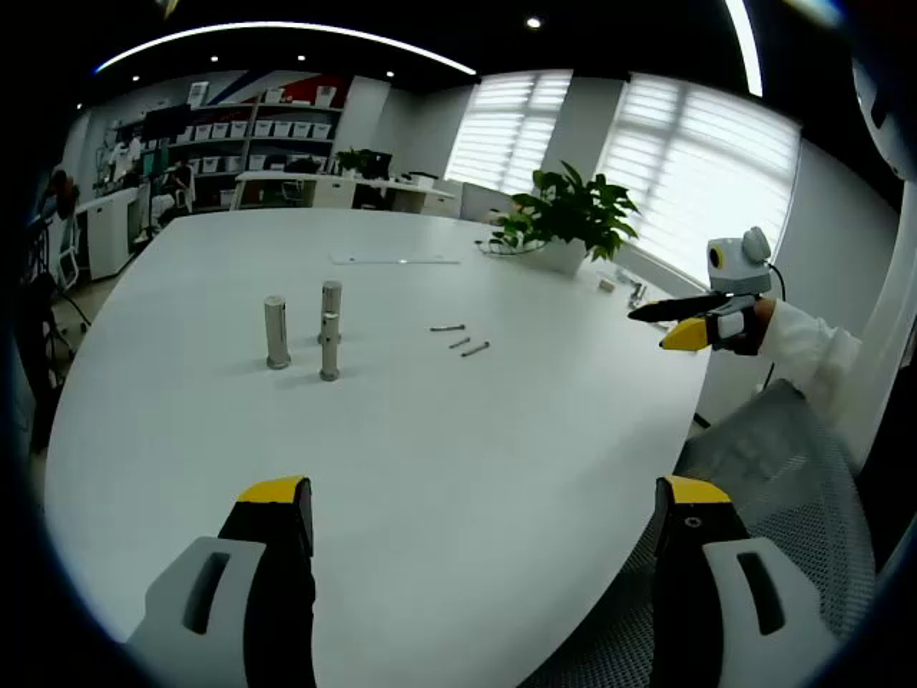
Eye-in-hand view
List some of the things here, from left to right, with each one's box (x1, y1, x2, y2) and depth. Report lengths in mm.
metal cylinder: [264, 295, 291, 370], 240 mm
white storage box: [274, 120, 292, 138], 2968 mm
metal cylinder: [320, 312, 340, 381], 254 mm
white window blind: [446, 72, 572, 194], 3264 mm

